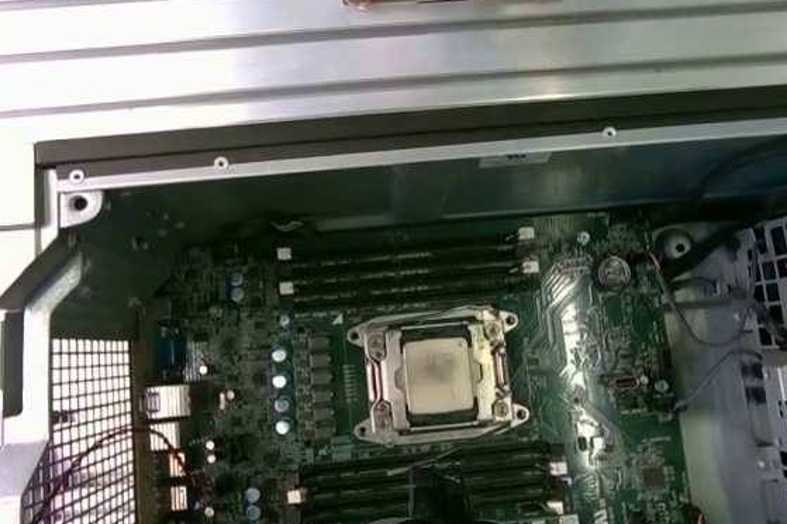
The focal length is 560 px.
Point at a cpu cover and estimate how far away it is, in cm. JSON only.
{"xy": [497, 373], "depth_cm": 32.9}
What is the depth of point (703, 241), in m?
0.363
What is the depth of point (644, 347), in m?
0.340
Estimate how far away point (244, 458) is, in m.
0.323
